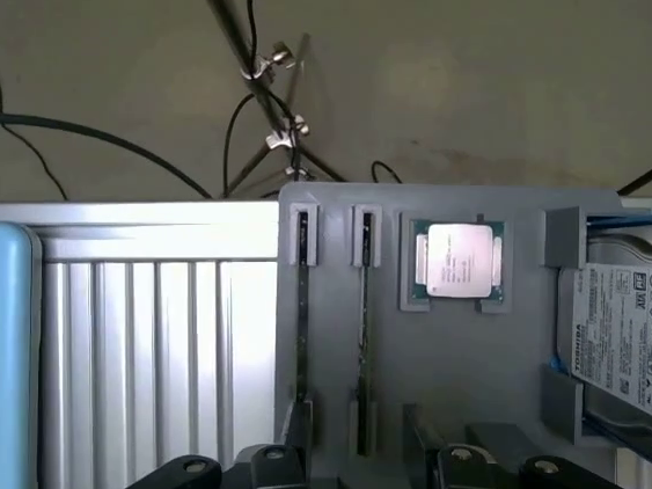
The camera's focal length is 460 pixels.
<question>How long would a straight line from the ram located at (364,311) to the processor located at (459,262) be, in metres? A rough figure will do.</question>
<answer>0.06</answer>
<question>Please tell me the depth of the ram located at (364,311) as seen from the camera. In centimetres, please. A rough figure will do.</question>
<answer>27</answer>
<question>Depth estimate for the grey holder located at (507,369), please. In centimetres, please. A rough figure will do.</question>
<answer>28</answer>
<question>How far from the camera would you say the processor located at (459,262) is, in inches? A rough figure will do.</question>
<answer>10</answer>
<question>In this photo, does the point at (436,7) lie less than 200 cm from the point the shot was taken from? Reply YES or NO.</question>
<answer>YES</answer>
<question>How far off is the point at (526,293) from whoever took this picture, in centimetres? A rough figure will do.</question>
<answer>28</answer>
